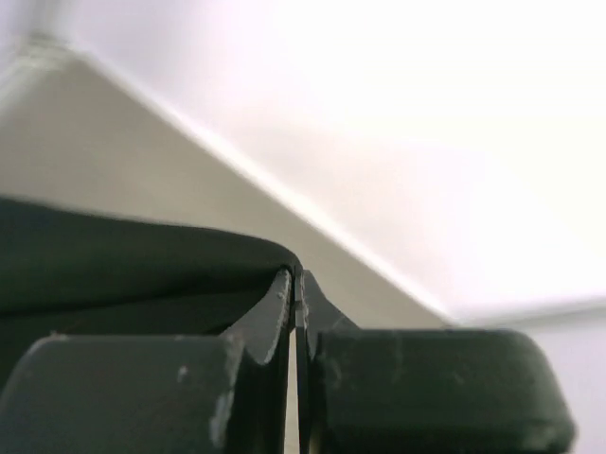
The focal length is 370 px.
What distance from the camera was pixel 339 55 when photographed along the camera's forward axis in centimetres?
53.6

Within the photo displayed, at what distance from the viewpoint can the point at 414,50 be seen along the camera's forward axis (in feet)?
1.663

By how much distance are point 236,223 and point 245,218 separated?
27mm

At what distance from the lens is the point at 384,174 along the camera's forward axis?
0.699 metres

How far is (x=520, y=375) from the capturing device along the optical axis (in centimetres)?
3.2

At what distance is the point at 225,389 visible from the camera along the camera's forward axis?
32 mm

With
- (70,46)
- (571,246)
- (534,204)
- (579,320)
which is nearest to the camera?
(70,46)

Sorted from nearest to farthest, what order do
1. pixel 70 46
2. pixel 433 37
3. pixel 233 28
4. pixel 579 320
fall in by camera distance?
pixel 433 37 < pixel 233 28 < pixel 70 46 < pixel 579 320

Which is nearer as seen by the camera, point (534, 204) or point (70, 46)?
point (70, 46)

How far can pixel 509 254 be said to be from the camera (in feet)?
2.622

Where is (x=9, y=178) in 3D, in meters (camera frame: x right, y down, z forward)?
(-0.379, -0.066, 0.473)

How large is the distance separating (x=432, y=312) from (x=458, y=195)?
0.441 meters

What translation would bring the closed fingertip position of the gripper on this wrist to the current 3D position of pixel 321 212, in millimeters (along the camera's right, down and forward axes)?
(42, -56, 681)

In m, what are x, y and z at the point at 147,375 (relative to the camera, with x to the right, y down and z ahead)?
(-0.013, 0.013, 0.032)

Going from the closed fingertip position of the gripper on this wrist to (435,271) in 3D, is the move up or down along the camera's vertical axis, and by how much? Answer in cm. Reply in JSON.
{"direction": "down", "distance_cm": 8.8}

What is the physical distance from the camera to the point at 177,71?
2.031 ft

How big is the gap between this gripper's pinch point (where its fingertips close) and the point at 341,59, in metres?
0.477

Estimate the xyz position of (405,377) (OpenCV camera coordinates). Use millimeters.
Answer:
(9, 13, 32)

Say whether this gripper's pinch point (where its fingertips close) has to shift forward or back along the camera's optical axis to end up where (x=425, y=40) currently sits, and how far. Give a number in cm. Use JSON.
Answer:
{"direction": "forward", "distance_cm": 34.5}

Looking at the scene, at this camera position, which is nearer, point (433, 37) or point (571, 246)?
point (433, 37)

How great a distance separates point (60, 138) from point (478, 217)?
734 mm

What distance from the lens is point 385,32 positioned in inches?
19.57

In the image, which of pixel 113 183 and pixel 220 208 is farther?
pixel 220 208

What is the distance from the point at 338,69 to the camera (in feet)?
1.815

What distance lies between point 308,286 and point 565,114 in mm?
585

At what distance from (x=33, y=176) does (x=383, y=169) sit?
548 mm
